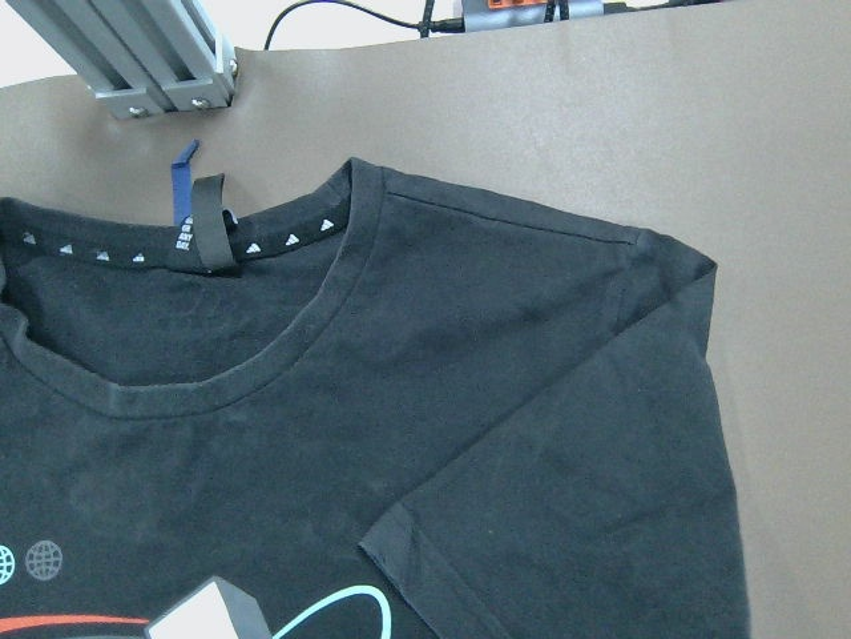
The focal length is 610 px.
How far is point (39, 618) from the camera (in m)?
0.28
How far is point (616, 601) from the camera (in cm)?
27.2
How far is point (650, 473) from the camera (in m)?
0.28
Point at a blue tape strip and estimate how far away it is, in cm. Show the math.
Position in the image: (181, 172)
Edges: (177, 224), (186, 147)
Apparent size = √((186 - 177)² + (224 - 147)²) = 78 px
True size ≈ 4.1 cm
Distance = focal length · true size / apparent size = 610 · 4.1 / 78 = 32.1 cm
